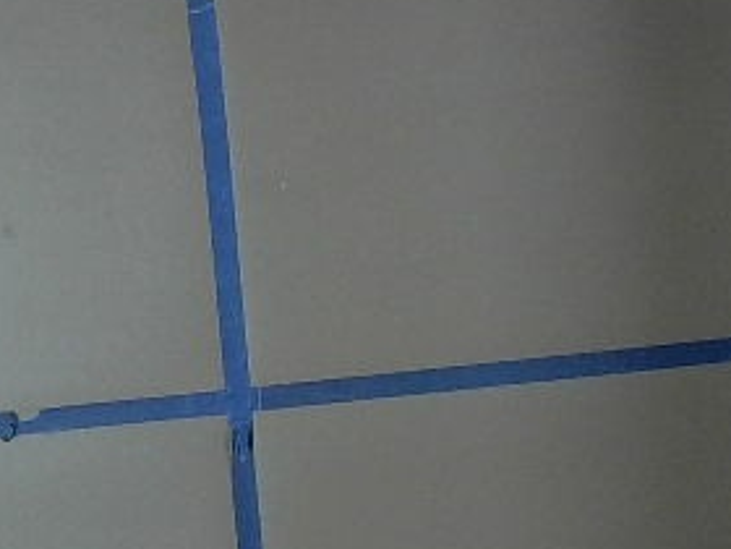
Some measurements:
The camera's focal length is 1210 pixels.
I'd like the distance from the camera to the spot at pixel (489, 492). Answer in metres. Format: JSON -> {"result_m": 0.52}
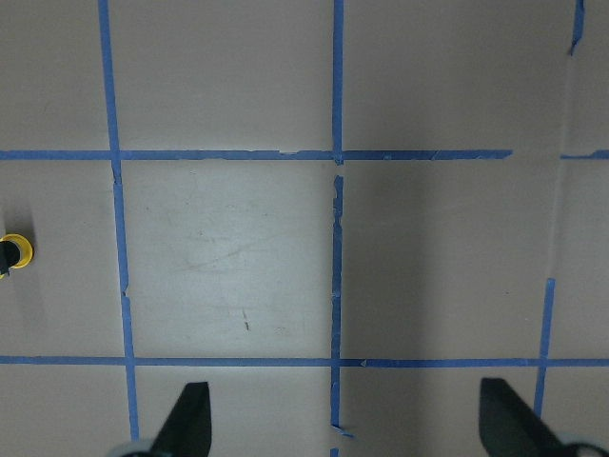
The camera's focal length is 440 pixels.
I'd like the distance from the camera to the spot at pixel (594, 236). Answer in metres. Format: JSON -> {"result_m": 0.49}
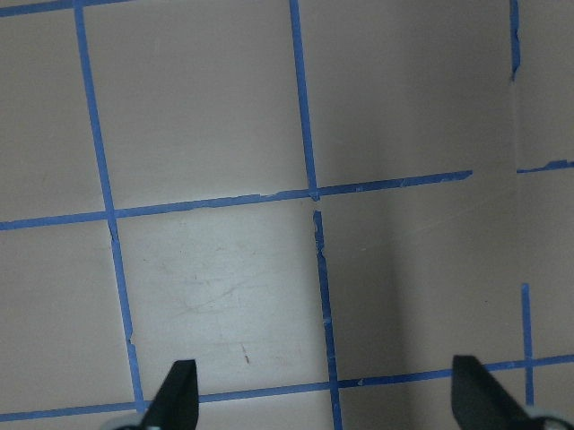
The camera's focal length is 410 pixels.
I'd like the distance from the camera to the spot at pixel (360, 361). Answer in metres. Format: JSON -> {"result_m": 0.51}
